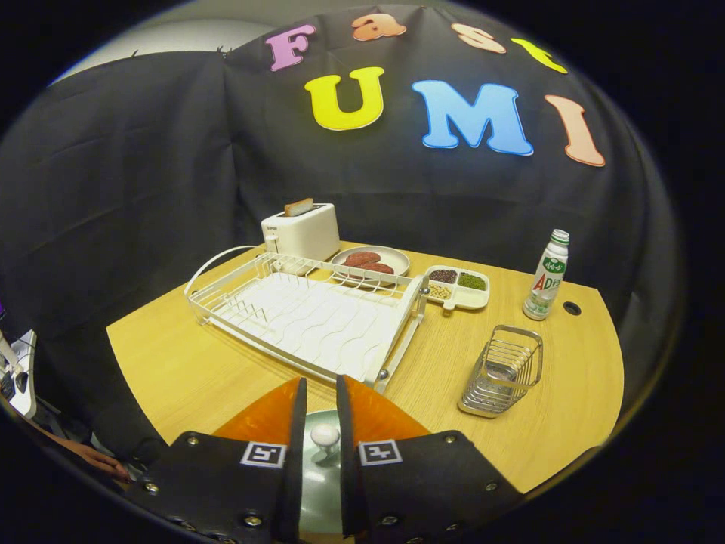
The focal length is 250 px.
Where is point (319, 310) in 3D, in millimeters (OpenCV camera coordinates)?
(-82, 83, 461)

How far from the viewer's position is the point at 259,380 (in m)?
0.302

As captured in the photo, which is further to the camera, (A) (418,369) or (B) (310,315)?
(B) (310,315)

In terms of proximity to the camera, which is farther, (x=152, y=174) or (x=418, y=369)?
(x=152, y=174)

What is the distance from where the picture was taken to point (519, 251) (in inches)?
26.58

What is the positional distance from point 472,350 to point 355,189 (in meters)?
0.670

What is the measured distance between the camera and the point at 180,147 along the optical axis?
0.621 meters

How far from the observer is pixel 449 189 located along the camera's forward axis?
2.256 feet

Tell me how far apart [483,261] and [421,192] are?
0.322 meters

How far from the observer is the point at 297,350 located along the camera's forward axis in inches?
14.36

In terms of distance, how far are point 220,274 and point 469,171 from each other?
2.733ft

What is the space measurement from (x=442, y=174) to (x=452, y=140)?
13.6 cm

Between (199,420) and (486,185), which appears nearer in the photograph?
(199,420)

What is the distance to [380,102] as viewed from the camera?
611 millimetres

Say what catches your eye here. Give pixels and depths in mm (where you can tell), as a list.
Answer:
- dish rack (307, 318): 439 mm
- plate (318, 483)
- spoon (324, 437)

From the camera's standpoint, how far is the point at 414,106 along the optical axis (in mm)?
584

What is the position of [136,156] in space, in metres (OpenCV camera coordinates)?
(-0.741, -0.481, 0.477)

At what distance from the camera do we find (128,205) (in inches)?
20.55
